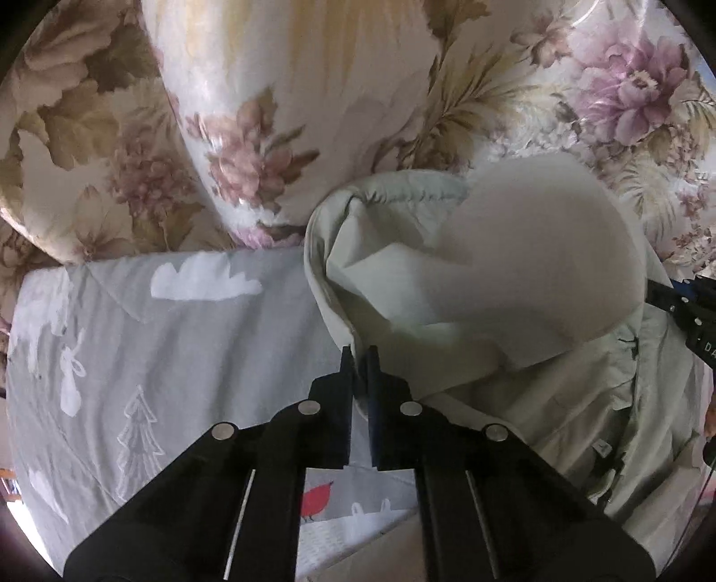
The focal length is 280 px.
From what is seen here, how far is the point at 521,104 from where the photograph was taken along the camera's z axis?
16.3 centimetres

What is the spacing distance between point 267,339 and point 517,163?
0.457 ft

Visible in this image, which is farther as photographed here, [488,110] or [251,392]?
[488,110]

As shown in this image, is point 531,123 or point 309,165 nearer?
point 309,165

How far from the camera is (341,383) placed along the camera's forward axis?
9.0 cm

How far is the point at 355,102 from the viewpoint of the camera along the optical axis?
90 mm

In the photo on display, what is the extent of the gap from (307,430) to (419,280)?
0.06 meters

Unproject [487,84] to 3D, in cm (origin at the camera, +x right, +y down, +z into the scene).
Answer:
(10.7, -16.8, 16.4)

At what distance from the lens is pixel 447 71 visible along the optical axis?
13.8cm

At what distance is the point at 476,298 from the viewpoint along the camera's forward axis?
0.280 ft

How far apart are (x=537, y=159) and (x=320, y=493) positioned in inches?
6.93

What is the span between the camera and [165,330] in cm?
12.9

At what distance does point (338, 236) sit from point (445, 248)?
0.197ft

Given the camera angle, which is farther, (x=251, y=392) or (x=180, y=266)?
(x=180, y=266)

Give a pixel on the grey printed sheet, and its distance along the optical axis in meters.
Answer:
(179, 339), 0.128 meters

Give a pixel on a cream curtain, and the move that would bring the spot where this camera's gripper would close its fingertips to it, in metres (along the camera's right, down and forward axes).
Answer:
(278,113), offset (-0.028, -0.097, -0.049)

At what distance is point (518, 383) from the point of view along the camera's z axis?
11.9 centimetres

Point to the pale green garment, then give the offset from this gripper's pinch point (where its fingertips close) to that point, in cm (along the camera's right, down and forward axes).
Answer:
[515, 287], offset (5.1, -3.5, -5.2)

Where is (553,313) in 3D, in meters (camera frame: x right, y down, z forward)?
(0.067, 0.009, 0.077)

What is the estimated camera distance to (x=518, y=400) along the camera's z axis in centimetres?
11.6
